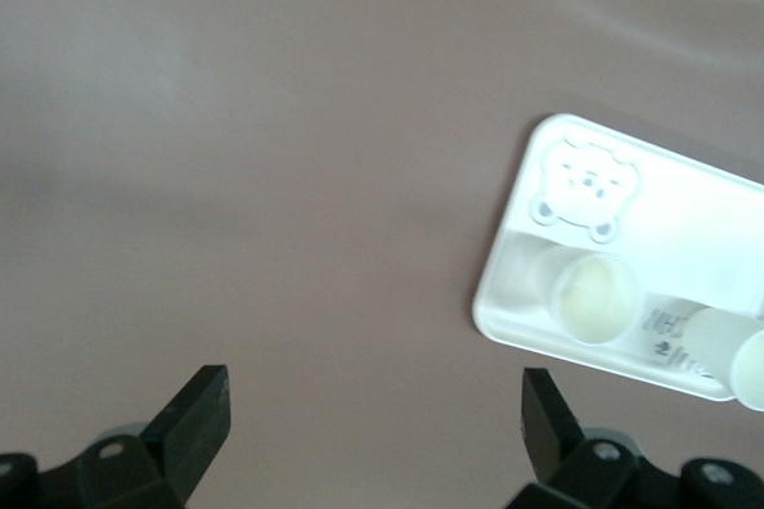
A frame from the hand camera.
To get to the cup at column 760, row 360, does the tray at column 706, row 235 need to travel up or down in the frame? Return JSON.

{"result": "down"}

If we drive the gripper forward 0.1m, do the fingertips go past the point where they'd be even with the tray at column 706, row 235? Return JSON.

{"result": false}

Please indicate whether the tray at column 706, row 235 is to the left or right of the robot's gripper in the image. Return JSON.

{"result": "right"}

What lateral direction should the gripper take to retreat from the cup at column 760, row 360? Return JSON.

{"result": "left"}

